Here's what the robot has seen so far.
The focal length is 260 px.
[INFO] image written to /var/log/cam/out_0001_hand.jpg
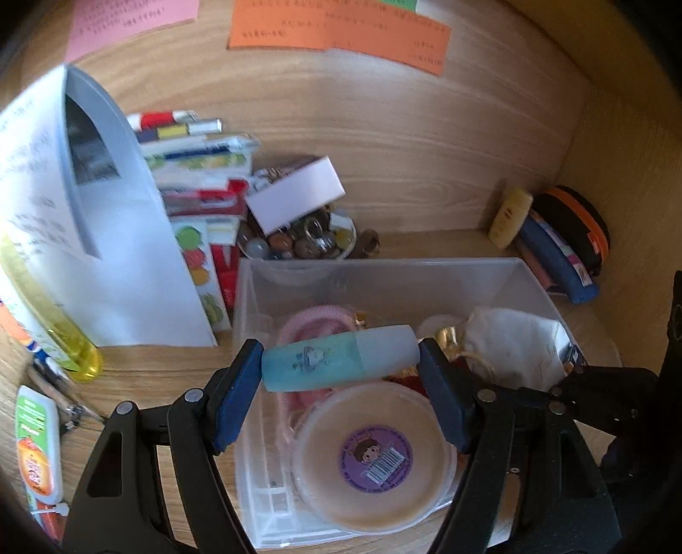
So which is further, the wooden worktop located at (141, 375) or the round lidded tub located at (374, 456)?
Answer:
the wooden worktop
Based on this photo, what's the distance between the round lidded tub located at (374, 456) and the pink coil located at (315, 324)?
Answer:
~11.9 centimeters
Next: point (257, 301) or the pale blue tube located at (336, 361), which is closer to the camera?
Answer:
the pale blue tube located at (336, 361)
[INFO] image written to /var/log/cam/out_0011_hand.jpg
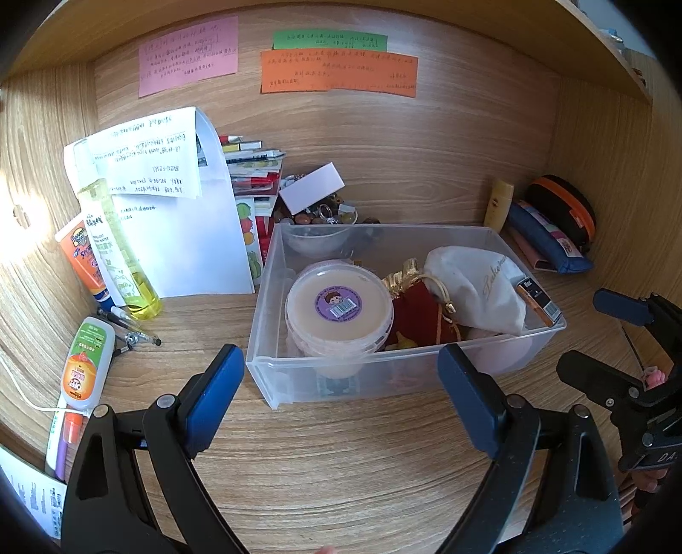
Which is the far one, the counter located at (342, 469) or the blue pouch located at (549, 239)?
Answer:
the blue pouch
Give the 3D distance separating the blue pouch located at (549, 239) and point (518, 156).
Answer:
~17.5 centimeters
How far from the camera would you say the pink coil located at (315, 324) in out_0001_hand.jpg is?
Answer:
~19.1 centimeters
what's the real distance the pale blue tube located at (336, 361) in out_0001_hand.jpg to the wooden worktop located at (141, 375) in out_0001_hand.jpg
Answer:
~18.2 centimeters
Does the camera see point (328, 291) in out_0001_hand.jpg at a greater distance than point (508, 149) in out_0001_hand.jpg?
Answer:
no
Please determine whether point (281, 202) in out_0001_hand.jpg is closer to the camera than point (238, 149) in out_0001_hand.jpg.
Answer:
no
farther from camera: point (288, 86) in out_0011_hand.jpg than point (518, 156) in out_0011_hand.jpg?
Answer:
no
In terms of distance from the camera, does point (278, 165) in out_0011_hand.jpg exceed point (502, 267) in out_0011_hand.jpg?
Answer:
yes
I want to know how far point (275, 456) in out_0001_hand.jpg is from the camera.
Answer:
~13.7 centimeters
